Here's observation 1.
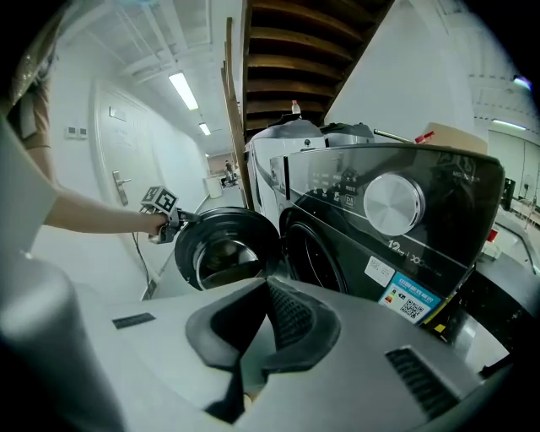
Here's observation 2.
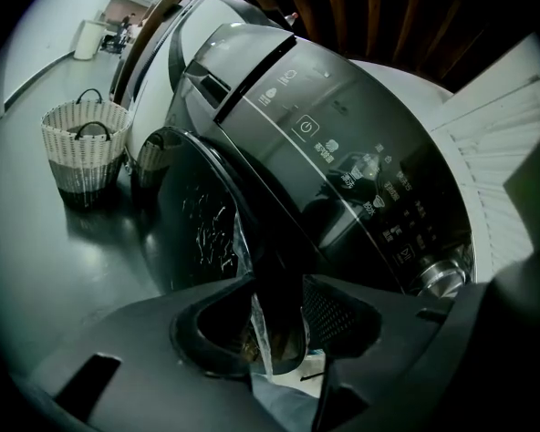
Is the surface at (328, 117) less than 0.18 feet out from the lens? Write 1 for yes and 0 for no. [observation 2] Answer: 0
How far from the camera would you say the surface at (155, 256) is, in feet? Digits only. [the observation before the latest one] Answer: 3.7
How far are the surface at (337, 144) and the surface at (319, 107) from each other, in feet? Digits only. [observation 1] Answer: 3.2
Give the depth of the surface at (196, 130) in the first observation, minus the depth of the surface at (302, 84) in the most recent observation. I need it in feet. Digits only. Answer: 10.7
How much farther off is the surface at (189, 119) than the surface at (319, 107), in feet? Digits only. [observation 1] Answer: 3.9
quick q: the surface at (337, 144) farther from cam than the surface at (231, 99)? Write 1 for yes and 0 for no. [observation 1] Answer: 0
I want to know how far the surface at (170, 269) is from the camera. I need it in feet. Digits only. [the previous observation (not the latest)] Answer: 3.8
